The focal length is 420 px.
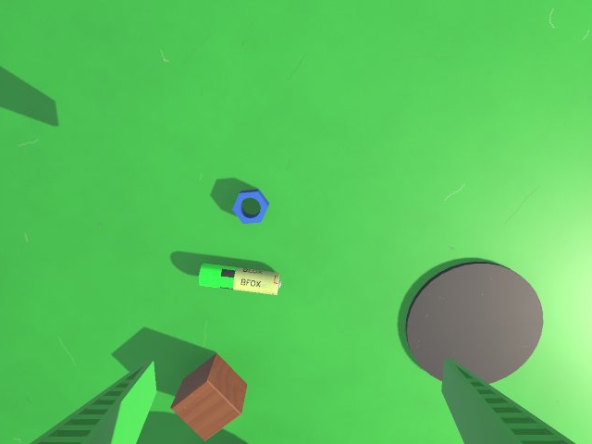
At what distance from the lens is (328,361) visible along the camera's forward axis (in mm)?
289

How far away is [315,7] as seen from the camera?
237 millimetres

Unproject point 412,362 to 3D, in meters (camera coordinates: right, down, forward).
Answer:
(0.080, 0.097, 0.289)

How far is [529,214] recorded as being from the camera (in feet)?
0.865

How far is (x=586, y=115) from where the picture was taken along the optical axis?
250 mm

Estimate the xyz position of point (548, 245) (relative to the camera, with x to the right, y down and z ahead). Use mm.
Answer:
(161, 15, 268)

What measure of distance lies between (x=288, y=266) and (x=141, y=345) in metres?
0.116

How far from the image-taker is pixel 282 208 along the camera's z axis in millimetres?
264

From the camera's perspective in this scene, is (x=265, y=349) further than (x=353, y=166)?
Yes

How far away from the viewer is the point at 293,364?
290 millimetres

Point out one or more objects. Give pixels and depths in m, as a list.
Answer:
- nut (243, 214): 0.258 m
- cube (210, 397): 0.260 m
- coaster (474, 321): 0.277 m
- battery (239, 278): 0.261 m

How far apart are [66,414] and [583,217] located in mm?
376

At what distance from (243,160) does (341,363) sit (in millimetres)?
153

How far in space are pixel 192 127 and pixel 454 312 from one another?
20.5 cm

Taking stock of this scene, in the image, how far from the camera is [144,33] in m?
0.241

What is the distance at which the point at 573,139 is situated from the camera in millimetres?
253

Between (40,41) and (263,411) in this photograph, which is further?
(263,411)
